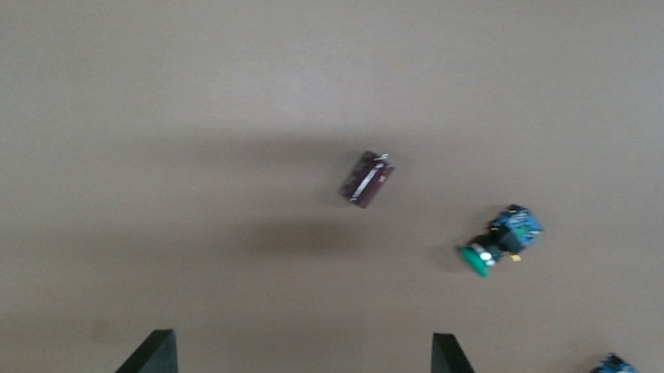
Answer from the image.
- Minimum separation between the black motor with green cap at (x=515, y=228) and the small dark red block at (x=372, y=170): 10.6 centimeters
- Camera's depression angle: 80 degrees
